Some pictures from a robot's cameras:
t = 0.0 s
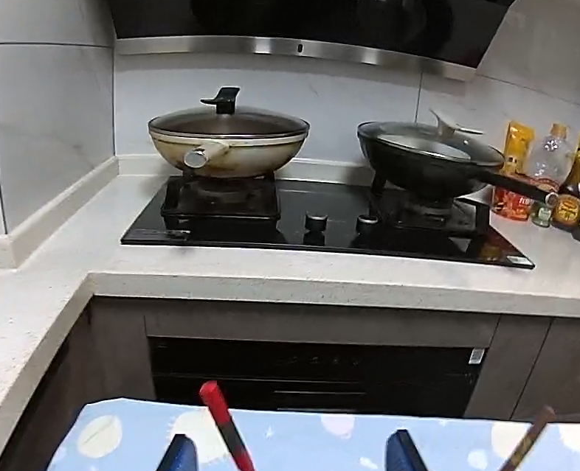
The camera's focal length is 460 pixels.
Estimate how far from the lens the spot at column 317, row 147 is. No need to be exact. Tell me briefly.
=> Approximately 47 inches.
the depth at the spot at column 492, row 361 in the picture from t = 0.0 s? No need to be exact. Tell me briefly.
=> Roughly 30 inches.
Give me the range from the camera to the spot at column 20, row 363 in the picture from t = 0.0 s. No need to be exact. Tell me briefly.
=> 17 inches or so.
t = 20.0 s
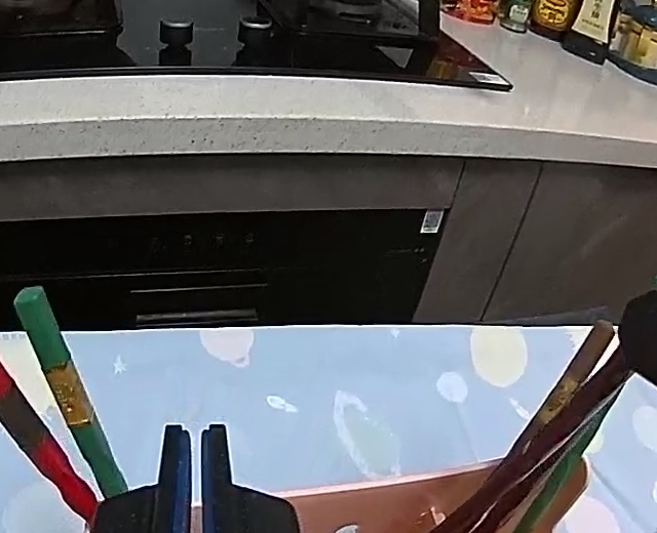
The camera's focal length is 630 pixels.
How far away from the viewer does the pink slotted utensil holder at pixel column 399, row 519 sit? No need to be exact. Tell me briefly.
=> Approximately 9 inches.
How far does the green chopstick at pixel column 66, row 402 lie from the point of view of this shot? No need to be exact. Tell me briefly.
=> About 6 inches from the camera.
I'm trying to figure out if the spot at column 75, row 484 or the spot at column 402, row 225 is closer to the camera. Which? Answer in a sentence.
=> The spot at column 75, row 484 is nearer the lens.
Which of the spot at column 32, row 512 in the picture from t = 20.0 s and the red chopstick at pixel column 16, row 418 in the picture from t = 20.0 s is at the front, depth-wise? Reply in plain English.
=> The red chopstick at pixel column 16, row 418 in the picture from t = 20.0 s, I think.
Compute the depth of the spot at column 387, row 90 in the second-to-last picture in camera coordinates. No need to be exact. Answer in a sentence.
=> I'd say 45 inches.
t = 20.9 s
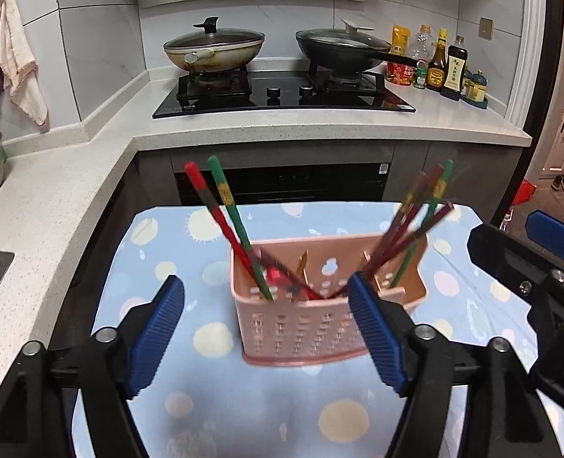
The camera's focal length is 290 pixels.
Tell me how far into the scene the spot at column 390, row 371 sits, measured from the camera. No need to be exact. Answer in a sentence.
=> The depth is 3 inches.
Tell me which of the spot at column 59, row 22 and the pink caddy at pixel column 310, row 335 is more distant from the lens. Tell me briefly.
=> The spot at column 59, row 22.
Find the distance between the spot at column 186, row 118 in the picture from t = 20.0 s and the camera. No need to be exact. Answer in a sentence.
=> The camera is 22 inches from the spot at column 186, row 118 in the picture from t = 20.0 s.
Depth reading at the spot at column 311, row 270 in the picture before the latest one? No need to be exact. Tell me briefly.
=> Estimated at 30 inches.
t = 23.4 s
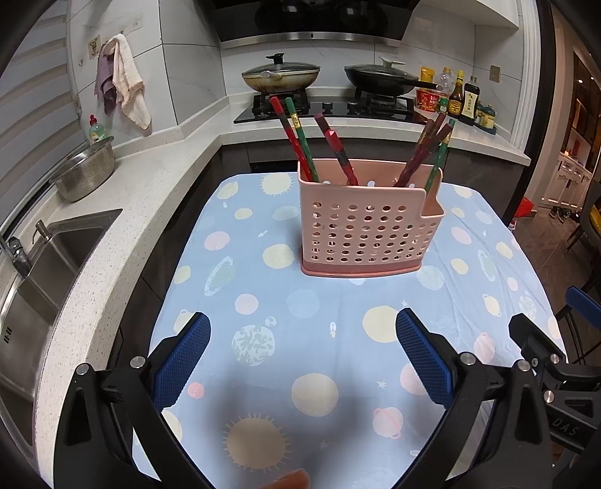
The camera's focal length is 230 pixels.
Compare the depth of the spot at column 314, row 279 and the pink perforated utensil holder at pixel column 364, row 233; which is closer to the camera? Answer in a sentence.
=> The nearer one is the pink perforated utensil holder at pixel column 364, row 233.
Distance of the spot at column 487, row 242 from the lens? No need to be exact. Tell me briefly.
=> Depth: 14 inches.
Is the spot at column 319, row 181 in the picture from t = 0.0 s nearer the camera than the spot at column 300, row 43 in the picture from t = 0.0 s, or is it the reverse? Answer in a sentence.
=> That's the spot at column 300, row 43 in the picture from t = 0.0 s.
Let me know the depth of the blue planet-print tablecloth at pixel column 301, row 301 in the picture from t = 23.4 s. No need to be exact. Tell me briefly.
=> Maybe 11 inches.
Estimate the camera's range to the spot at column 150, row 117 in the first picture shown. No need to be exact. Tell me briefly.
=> About 45 inches.
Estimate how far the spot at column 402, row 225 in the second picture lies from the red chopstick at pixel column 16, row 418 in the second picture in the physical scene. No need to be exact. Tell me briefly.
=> About 26 inches apart.
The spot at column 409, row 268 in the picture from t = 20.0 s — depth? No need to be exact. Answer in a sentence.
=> The camera is 32 inches from the spot at column 409, row 268 in the picture from t = 20.0 s.
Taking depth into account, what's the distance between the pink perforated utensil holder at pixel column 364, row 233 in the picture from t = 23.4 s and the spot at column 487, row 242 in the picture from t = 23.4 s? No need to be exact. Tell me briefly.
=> Around 12 inches.
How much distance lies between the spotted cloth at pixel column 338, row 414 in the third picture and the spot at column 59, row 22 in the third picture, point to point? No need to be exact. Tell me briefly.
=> roughly 34 inches
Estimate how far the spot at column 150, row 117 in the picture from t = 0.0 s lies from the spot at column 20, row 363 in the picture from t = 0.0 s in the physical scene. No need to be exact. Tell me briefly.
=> roughly 33 inches
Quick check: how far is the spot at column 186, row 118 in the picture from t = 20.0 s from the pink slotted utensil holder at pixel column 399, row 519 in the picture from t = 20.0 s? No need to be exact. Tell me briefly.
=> Roughly 18 inches.
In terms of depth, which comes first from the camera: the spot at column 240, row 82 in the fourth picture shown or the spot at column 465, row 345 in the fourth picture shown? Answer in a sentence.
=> It's the spot at column 465, row 345 in the fourth picture shown.
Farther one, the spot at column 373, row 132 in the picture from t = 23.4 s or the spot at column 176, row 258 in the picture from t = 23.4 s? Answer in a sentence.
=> The spot at column 373, row 132 in the picture from t = 23.4 s is further away.
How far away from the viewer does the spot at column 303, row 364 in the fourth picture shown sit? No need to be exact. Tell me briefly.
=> Close to 9 inches.
